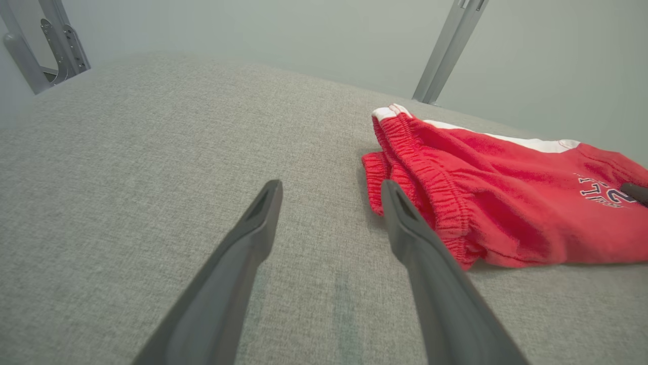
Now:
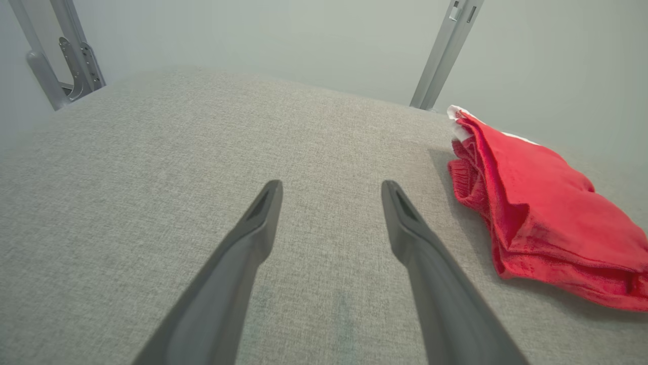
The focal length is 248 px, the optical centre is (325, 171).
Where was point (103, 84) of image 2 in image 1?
[88, 69]
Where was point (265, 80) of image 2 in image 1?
[257, 69]
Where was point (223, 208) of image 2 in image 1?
[200, 225]
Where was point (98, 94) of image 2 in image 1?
[71, 82]
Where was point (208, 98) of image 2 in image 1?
[191, 89]
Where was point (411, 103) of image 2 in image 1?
[413, 96]
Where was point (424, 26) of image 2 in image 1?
[431, 13]
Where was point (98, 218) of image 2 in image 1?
[51, 236]
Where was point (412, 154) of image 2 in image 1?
hidden
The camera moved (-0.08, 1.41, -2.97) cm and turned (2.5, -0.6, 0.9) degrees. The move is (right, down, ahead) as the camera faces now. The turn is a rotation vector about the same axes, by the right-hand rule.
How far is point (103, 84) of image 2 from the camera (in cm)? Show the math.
Match in image 1: (88, 69)
Lens distortion: too large to triangulate
Estimated depth ≈ 76.7 cm
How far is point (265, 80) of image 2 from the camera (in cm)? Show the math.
Match in image 1: (257, 69)
Lens distortion: small
Corrected for the turn = (257, 69) rotated by (-2.5, 0.6, -0.9) degrees = (259, 83)
Parallax in x = 259 - 265 = -6 px, too small to triangulate
Estimated depth ≈ 38.1 cm
